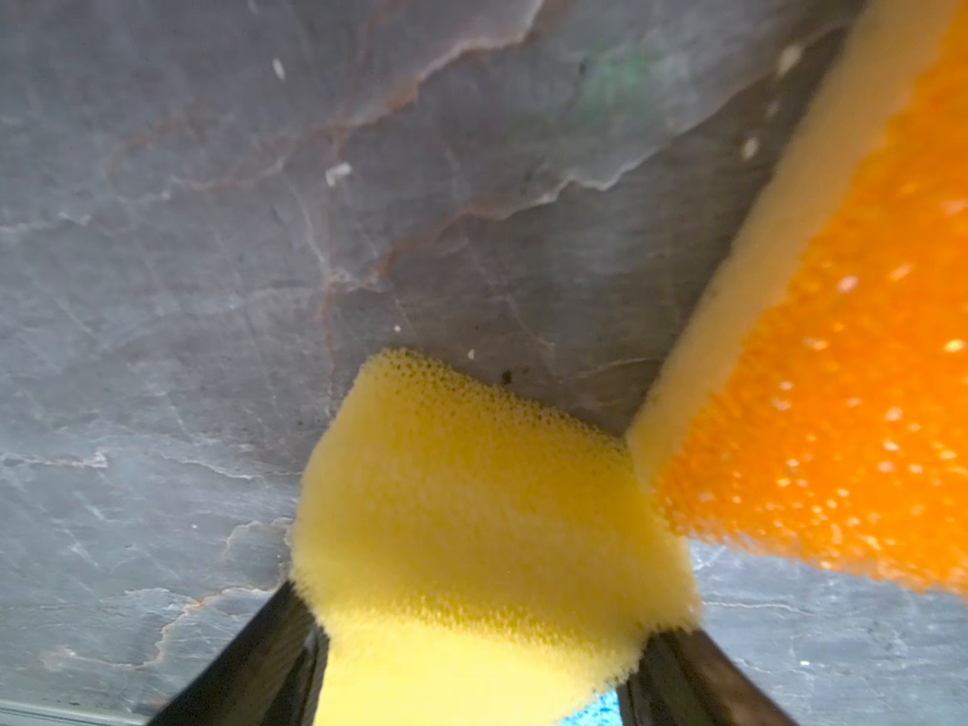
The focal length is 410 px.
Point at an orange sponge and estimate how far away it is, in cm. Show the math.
Pixel: (840, 434)
Edge pixels: (839, 60), (839, 569)
Span in pixels = 569 - 60 = 509 px
True span ≈ 7.1 cm
Distance from the camera = focal length * true span / span in pixels = 410 * 7.1 / 509 = 5.7 cm
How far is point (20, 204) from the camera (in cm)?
7.2
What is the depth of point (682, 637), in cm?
6.7
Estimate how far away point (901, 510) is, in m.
0.061
